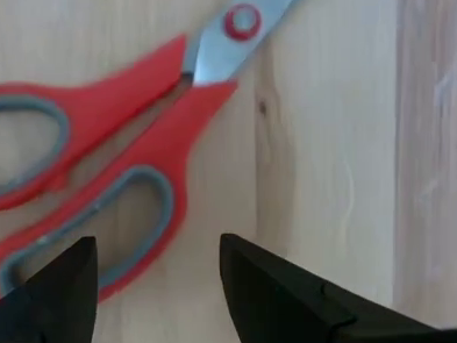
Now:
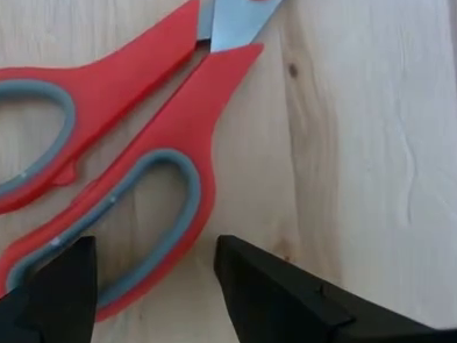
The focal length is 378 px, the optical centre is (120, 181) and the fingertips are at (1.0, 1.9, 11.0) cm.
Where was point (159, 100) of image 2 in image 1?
[144, 121]
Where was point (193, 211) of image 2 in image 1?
[166, 222]
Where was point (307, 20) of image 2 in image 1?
[279, 63]
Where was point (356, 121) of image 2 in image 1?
[311, 154]
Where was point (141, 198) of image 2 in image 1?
[122, 207]
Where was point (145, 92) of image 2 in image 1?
[133, 114]
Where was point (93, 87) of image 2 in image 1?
[86, 107]
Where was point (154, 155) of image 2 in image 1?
[135, 170]
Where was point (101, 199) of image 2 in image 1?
[87, 205]
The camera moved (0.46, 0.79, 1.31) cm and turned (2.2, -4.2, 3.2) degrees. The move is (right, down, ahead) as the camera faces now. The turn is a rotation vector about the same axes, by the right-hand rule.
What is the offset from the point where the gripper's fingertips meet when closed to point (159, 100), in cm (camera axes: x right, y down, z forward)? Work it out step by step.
Match in image 1: (144, 121)
Lens distortion: small
Corrected for the turn = (144, 121) rotated by (-2.2, 4.2, -3.2) degrees = (169, 133)
Shift in y = 133 − 100 = 33 px
Pixels from centre = 133 − 181 = -48 px
Depth = (focal length × move down − pixels from centre × move ahead) / shift = (378 × 0.79 − (-48) × 1.31) / 33 = (298.62 − (-62.88)) / 33 = 361.5 / 33 = 11.0 cm
Right of the camera = (x − centre x) × depth / focal length = (159 − 120) × 11.0 / 378 = 1.1 cm
Down from the camera = (y − centre y) × depth / focal length = (100 − 181) × 11.0 / 378 = -2.4 cm
From the fingertips = (right, down, depth) − fingertips = (1.1, -2.4, 11.0) − (1.0, 1.9, 11.0) = (0.1, -4.3, 0.0) cm
Between the fingers? no
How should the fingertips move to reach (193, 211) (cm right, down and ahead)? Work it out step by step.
Match in image 1: (166, 222)
Lens distortion: small
Corrected for the turn = (166, 222) rotated by (-2.2, 4.2, -3.2) degrees = (197, 234)
Shift in y = 234 − 211 = 23 px
Pixels from centre = 234 − 181 = 53 px
Depth = (focal length × move down − pixels from centre × move ahead) / shift = (378 × 0.79 − 53 × 1.31) / 23 = (298.62 − 69.43) / 23 = 229.19 / 23 = 10.0 cm
Right of the camera = (x − centre x) × depth / focal length = (193 − 120) × 10.0 / 378 = 1.9 cm
Down from the camera = (y − centre y) × depth / focal length = (211 − 181) × 10.0 / 378 = 0.8 cm
From the fingertips = (right, down, depth) − fingertips = (1.9, 0.8, 10.0) − (1.0, 1.9, 11.0) = (0.9, -1.1, -1.0) cm
Between the fingers? maybe
